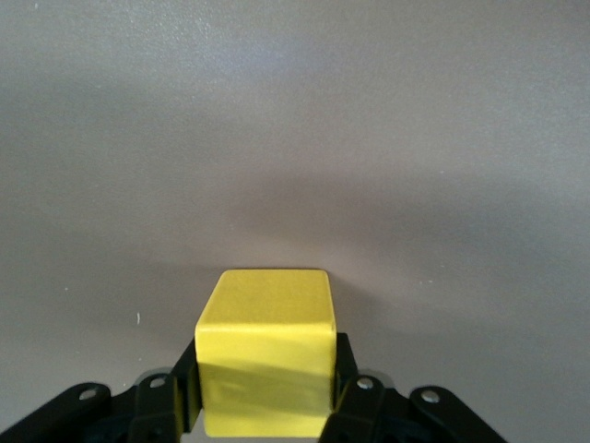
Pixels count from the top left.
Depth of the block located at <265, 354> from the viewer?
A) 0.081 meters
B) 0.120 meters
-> B)
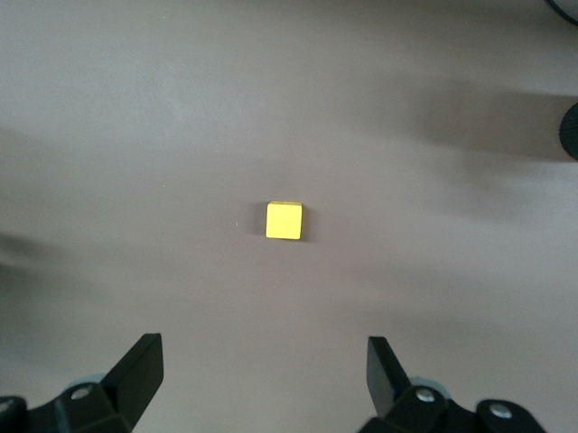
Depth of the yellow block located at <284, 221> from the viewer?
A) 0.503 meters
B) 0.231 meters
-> A)
